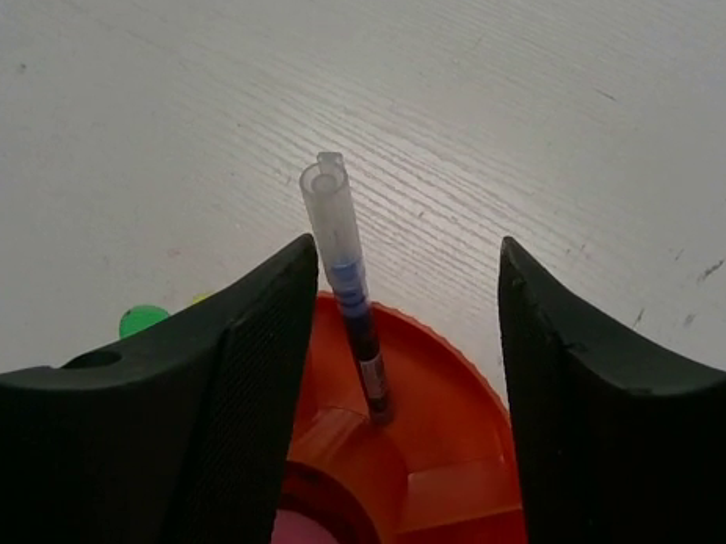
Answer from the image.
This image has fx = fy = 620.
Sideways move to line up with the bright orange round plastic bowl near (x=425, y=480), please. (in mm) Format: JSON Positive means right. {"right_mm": 5}
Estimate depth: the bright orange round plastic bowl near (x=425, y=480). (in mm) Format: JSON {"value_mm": 189}
